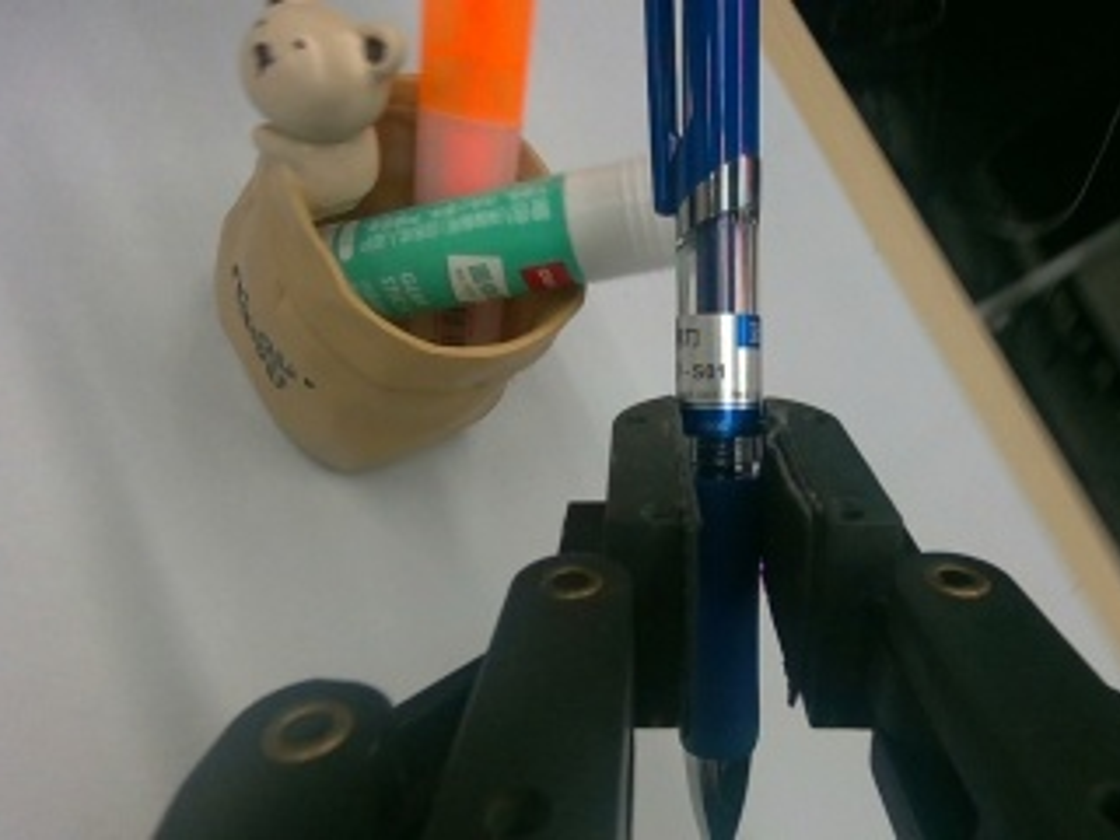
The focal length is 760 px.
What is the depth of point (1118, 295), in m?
1.467
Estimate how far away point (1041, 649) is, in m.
0.058
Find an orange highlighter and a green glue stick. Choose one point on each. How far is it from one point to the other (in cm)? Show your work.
Orange highlighter: at (477, 89), depth: about 17.1 cm
Green glue stick: at (491, 253), depth: about 16.6 cm
Difference across the image: about 3.8 cm
Depth difference = 17.1 - 16.6 = 0.5 cm
Distance = sqrt(difference across the image^2 + depth difference^2) = sqrt(3.8^2 + 0.5^2) = 3.8 cm
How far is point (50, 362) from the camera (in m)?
0.186
